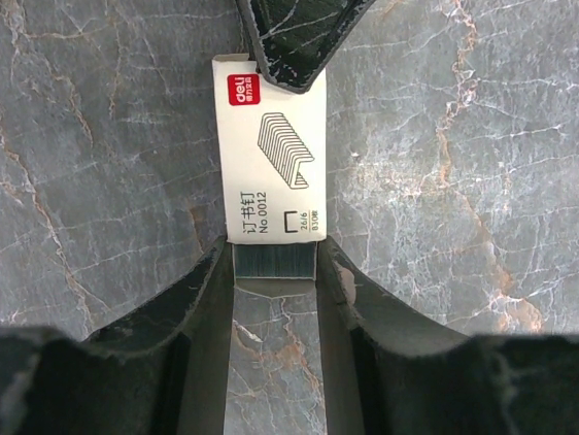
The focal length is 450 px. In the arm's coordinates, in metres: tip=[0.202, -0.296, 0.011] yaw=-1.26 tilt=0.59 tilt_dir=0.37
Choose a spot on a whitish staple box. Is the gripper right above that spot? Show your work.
Whitish staple box: at (273, 152)
Where the gripper would land: (275, 244)
Error right in the picture ≈ 0.002 m
Error up in the picture ≈ 0.034 m
Picture right, in the arm's axes = (cos(yaw), sin(yaw)) = (cos(-1.26), sin(-1.26)) = (0.306, -0.952)
Picture up, in the arm's axes = (-sin(yaw), cos(yaw)) = (0.952, 0.306)
Move = error right · picture right + error up · picture up = 0.002 · (0.306, -0.952) + 0.034 · (0.952, 0.306) = (0.033, 0.009) m
New position = tip + move = (0.202, -0.296) + (0.033, 0.009) = (0.235, -0.287) m
Length of the move = √(0.033² + 0.009²) = 0.034 m
Lined up (within 0.02 m)? 0.034 ≥ 0.02, so no
